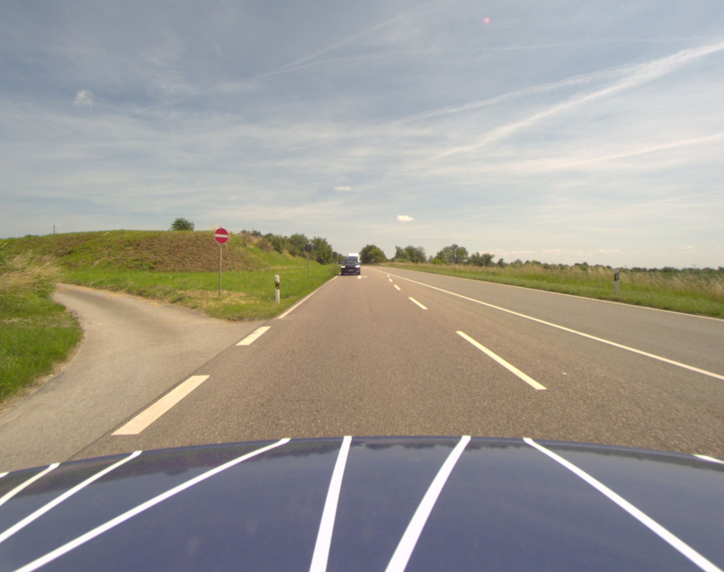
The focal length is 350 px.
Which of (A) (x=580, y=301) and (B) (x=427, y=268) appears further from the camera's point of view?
(B) (x=427, y=268)

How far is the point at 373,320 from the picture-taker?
944 cm

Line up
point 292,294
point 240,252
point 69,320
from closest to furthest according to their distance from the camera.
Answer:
point 69,320 → point 292,294 → point 240,252

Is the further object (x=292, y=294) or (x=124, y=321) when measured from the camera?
(x=292, y=294)

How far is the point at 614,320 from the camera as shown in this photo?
890 cm

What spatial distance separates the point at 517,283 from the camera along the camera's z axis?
18.3 metres

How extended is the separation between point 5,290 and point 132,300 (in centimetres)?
430

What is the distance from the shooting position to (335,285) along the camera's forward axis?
846 inches

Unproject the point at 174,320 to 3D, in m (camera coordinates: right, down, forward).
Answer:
(-5.35, 0.98, 9.86)

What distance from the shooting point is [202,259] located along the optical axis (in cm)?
2499

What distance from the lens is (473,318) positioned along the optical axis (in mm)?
9374

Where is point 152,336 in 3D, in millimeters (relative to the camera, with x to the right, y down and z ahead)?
(-4864, 1146, 8016)

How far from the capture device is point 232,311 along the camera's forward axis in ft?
35.3

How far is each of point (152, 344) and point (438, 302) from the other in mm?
8881

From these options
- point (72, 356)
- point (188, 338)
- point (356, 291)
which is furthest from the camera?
point (356, 291)

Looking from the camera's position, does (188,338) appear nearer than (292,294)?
Yes

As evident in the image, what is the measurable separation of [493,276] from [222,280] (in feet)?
58.5

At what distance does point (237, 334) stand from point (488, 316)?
652 centimetres

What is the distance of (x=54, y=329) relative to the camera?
8388 mm

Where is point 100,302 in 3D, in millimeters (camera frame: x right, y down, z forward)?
(-9890, 622, 12881)

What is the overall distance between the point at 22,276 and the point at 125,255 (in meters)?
16.0

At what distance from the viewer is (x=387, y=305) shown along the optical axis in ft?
39.5

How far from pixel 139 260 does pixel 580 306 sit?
25.2m
